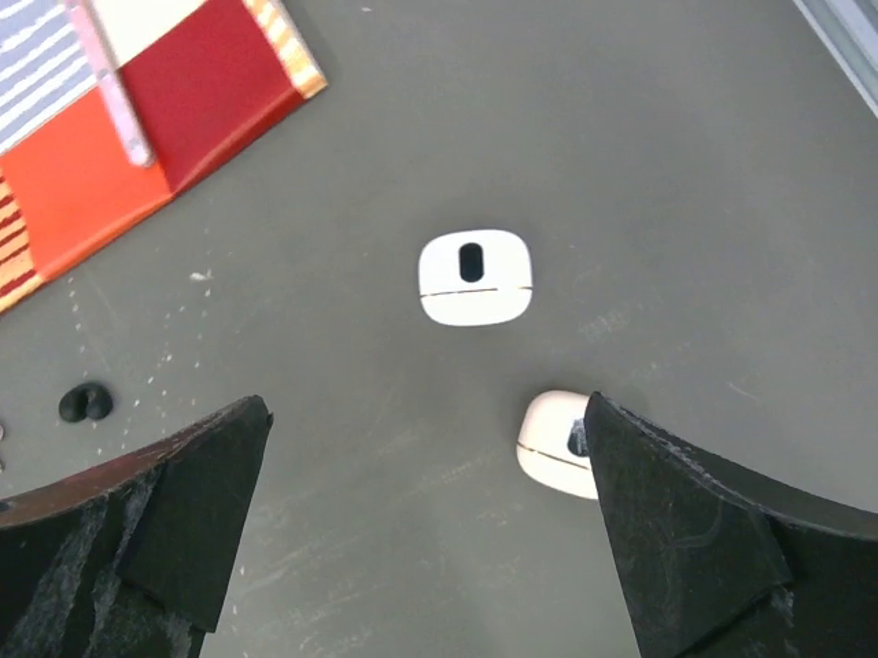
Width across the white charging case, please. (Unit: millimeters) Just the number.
51
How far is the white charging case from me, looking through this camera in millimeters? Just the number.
248
